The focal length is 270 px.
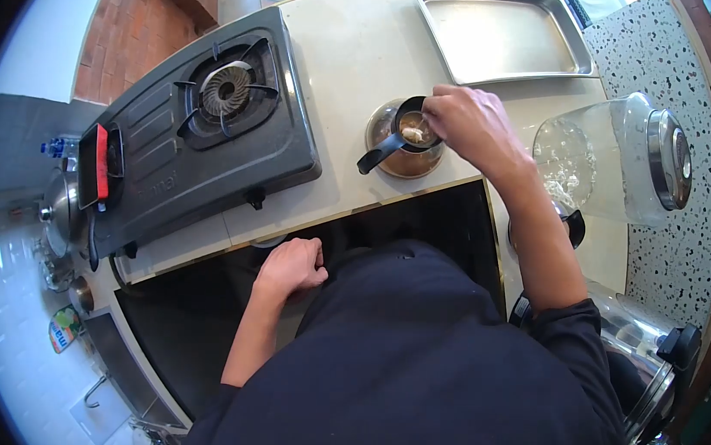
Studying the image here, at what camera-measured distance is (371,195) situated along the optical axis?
558 millimetres

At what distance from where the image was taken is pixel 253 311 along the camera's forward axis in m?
0.374

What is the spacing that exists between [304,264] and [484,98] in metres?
0.353

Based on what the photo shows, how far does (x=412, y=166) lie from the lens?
0.503 m

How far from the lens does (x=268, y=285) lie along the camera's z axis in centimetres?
37.6

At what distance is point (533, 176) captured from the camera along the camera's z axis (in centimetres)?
24.1

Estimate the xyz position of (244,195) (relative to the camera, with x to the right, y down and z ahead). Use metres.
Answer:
(-0.211, -0.052, 0.472)

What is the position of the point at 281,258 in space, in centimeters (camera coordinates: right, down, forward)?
(-11.8, 5.7, 40.9)

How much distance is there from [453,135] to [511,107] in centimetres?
37.9

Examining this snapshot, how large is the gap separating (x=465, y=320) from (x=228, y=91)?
0.556m

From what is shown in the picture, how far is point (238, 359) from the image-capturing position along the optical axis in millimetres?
354

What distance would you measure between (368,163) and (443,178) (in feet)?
0.788

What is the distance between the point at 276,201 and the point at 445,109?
0.404 meters

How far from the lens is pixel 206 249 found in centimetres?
57.2

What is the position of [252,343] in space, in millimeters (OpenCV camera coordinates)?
(-162, 184, 358)

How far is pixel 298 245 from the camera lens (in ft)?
1.473

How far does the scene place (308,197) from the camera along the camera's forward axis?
0.564 meters

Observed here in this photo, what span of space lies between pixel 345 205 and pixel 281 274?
9.04 inches
